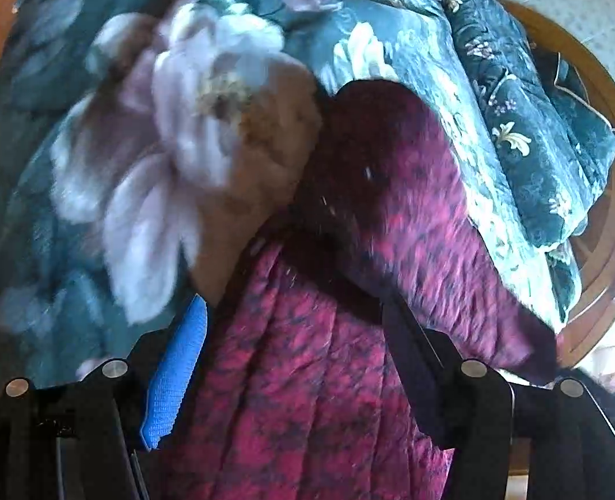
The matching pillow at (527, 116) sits 892 mm from the camera.
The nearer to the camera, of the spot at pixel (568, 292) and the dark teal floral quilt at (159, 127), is the dark teal floral quilt at (159, 127).
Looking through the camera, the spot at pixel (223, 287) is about 197 mm away.
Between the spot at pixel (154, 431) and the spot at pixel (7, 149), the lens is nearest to the spot at pixel (154, 431).
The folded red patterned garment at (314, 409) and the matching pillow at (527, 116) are 1096 mm apart.
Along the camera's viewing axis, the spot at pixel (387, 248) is 220 mm out.
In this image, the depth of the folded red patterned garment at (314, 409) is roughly 191 mm.
